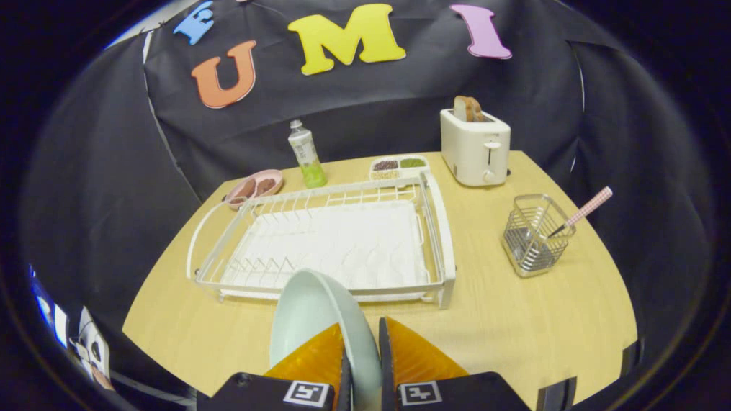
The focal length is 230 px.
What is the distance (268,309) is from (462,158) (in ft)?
1.740

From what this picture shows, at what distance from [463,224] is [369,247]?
0.203 metres

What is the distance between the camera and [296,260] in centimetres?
40.6

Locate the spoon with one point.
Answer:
(583, 211)

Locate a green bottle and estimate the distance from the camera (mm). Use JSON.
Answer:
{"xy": [307, 155], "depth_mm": 574}

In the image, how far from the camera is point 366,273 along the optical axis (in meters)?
0.357

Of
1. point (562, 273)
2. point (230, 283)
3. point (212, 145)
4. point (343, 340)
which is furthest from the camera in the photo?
point (212, 145)

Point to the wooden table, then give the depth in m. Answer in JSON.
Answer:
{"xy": [515, 325], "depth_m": 0.236}

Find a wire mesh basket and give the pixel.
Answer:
[536, 235]

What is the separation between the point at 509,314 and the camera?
255mm

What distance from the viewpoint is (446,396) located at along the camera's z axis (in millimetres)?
47

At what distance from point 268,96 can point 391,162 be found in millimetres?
519

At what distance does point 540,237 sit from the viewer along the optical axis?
25.2cm

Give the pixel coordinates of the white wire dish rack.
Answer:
(335, 242)

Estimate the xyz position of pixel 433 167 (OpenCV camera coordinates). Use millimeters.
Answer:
(205, -136, 677)

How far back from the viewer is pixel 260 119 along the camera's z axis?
740mm

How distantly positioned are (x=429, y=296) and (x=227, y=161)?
93.7cm

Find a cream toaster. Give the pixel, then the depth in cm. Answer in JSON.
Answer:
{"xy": [477, 145], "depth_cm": 44.6}

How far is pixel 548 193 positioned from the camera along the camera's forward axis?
47.8cm

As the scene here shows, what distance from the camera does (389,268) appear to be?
1.192ft

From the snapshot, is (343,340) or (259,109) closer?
(343,340)

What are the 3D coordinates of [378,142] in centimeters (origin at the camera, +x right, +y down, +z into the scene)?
(4.5, -25.7, 79.8)

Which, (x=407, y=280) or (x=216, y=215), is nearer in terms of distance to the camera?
(x=407, y=280)
